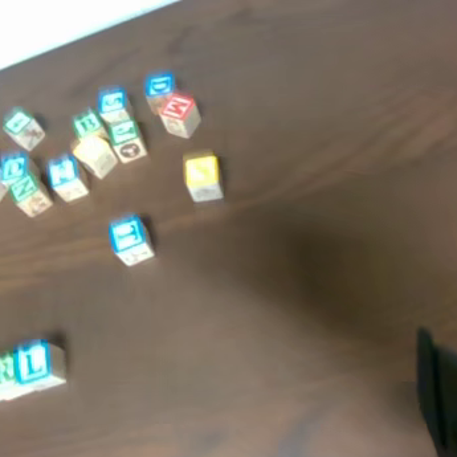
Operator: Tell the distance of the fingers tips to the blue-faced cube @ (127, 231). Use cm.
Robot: Around 31.0 centimeters.
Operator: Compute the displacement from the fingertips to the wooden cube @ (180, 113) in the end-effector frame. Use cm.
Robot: Left by 1.1 centimeters, then up by 0.2 centimeters, then forward by 38.7 centimeters.
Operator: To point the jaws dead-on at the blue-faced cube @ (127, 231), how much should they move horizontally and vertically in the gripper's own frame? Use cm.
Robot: Left by 5.8 centimeters, then down by 8.9 centimeters.
